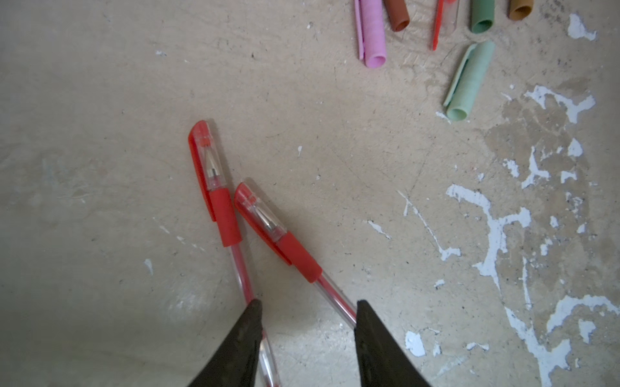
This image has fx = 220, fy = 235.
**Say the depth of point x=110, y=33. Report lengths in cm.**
It's about 12.0 cm away.

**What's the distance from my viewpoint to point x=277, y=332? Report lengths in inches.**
4.9 in, roughly.

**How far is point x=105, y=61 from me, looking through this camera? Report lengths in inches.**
It's about 4.7 in away.

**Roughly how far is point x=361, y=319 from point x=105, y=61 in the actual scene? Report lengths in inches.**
Around 7.0 in.

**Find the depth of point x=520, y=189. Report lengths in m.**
I'd say 0.159 m.

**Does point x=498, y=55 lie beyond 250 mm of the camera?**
No

